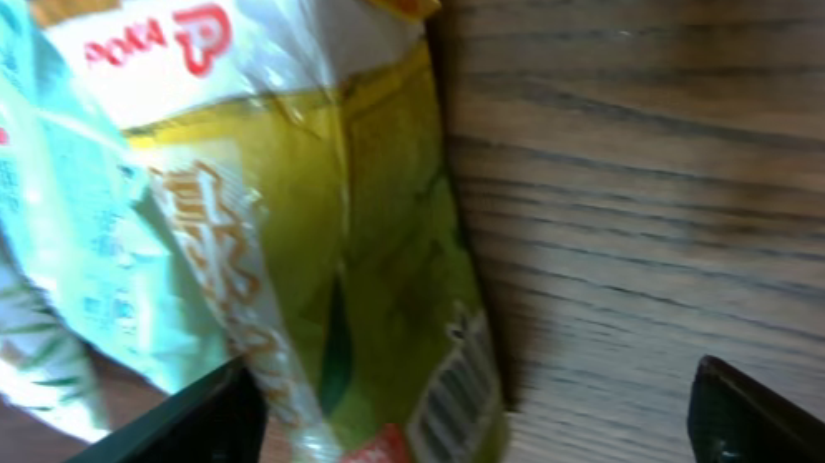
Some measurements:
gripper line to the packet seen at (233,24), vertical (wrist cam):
6 centimetres up.
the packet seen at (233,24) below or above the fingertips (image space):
Above.
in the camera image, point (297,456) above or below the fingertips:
Below.
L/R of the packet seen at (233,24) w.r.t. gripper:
Left.
